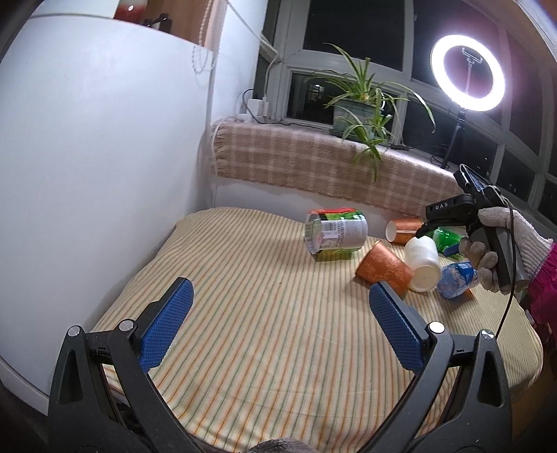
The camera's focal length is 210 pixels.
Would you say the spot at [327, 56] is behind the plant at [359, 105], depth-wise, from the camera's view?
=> yes
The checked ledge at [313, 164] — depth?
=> about 18.4 in
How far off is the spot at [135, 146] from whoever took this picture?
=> about 10.8 in
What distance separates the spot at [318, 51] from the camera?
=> about 35.0 in
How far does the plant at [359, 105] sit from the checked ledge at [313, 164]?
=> about 8.7 in
